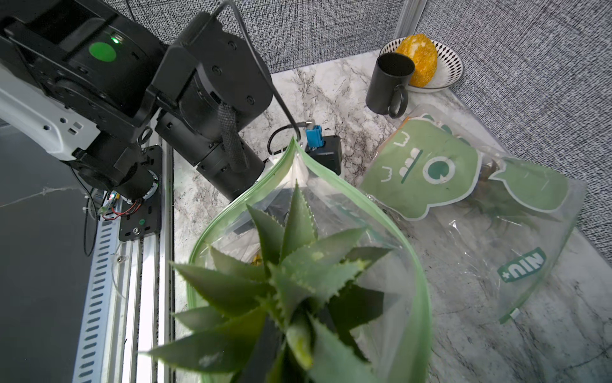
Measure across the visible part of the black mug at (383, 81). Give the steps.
True size ≈ 7.7 cm
Edges: (371, 78), (405, 88)
Size in pixels = √((405 − 371)² + (88 − 78)²) = 35 px
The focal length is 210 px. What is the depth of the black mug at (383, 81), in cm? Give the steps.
Distance from the camera = focal length × true size / size in pixels = 210 × 7.7 / 35 = 46.2 cm
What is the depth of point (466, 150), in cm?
33.4
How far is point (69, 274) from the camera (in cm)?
37.2
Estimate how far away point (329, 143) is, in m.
0.20
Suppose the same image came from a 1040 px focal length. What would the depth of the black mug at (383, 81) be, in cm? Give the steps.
Distance from the camera = focal length × true size / size in pixels = 1040 × 7.7 / 35 = 228.8 cm
